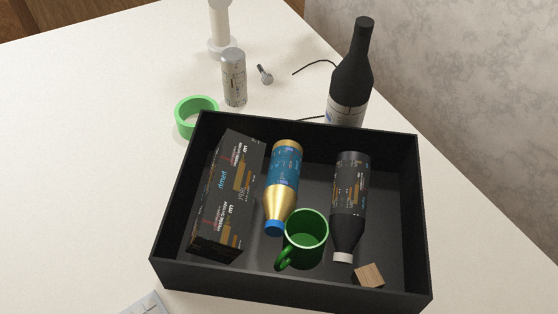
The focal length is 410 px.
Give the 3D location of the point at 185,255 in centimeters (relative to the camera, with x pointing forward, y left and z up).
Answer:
(70.9, 16.3, -17.1)

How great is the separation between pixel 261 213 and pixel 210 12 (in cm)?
49.3

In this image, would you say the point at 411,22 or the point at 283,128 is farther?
the point at 411,22

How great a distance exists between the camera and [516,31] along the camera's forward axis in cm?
83.1

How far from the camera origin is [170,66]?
101.6 cm

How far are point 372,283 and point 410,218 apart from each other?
132mm

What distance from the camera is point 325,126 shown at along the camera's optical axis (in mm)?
749

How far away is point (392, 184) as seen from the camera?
2.664ft

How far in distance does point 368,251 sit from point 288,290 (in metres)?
0.189

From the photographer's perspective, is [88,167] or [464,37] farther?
[464,37]

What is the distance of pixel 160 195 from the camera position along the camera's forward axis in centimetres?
78.6

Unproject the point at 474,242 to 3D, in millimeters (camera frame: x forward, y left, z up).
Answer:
(742, -354, -155)

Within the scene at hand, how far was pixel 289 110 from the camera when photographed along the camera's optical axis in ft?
3.061

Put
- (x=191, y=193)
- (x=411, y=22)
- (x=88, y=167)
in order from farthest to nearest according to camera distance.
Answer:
(x=411, y=22) → (x=88, y=167) → (x=191, y=193)

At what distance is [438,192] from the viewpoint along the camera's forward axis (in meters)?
0.806

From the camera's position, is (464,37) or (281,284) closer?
(281,284)

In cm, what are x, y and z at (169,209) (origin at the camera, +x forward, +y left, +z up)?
(63.4, 17.1, -8.2)

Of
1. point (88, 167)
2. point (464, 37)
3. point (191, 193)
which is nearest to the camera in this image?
point (191, 193)

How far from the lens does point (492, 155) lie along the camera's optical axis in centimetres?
101.1

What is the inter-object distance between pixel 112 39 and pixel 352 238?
83.4 centimetres

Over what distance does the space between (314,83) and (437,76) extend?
0.339 meters

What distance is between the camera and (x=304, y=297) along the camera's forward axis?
2.027 ft

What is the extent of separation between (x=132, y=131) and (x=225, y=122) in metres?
0.240
